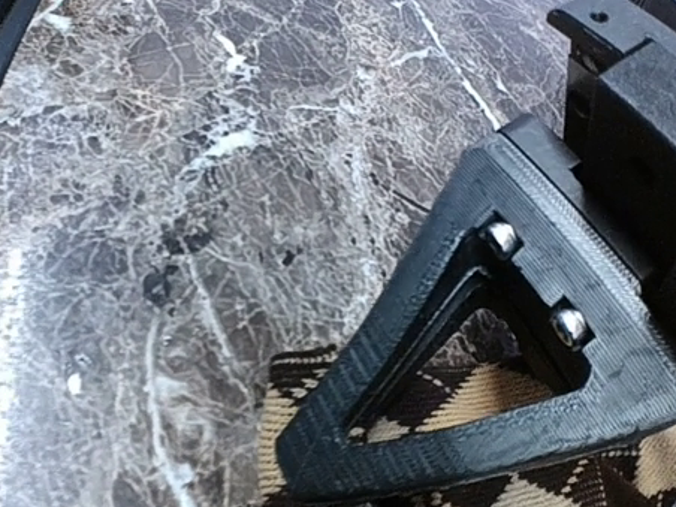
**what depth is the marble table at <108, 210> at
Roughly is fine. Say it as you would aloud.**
One hundred thirty-two millimetres

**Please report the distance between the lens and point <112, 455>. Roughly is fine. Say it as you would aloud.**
One hundred millimetres

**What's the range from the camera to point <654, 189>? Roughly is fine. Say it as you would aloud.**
Sixty-nine millimetres

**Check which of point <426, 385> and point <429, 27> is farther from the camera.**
Point <429, 27>

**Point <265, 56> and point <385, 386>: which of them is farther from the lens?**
Point <265, 56>

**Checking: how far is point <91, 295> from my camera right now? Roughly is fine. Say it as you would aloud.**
One hundred eighteen millimetres

